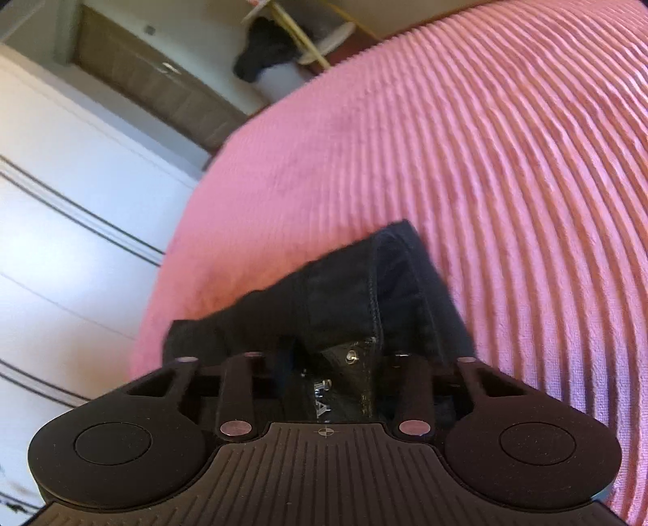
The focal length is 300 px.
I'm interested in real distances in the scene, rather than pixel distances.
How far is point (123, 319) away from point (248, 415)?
4.883ft

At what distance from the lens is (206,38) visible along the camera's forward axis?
1.627m

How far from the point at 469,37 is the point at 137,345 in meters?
0.714

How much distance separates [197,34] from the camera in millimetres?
1595

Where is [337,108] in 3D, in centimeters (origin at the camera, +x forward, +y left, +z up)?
(34.1, -1.3, 20.6)

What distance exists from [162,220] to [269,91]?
1.059 m

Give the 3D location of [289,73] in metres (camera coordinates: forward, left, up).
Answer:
(1.536, 0.231, 1.202)

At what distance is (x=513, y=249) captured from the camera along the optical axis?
0.146 m

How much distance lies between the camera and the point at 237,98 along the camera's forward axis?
2273mm

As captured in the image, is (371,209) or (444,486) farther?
(371,209)

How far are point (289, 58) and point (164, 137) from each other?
1.874 metres

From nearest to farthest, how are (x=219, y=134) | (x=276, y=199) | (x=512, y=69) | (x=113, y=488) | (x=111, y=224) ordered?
(x=113, y=488) → (x=512, y=69) → (x=276, y=199) → (x=111, y=224) → (x=219, y=134)

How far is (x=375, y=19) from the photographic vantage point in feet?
4.142

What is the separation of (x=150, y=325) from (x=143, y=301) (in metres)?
0.967

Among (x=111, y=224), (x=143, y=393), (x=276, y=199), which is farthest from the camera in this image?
(x=111, y=224)

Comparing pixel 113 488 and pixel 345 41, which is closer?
pixel 113 488

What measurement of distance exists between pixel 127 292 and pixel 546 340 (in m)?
1.516

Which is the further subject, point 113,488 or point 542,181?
point 542,181

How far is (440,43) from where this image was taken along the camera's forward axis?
0.855 feet

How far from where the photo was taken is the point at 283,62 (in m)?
1.471

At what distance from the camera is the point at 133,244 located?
3.996 feet

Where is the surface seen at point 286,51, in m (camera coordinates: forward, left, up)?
(1.412, 0.239, 1.290)

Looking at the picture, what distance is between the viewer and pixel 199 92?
222.9cm
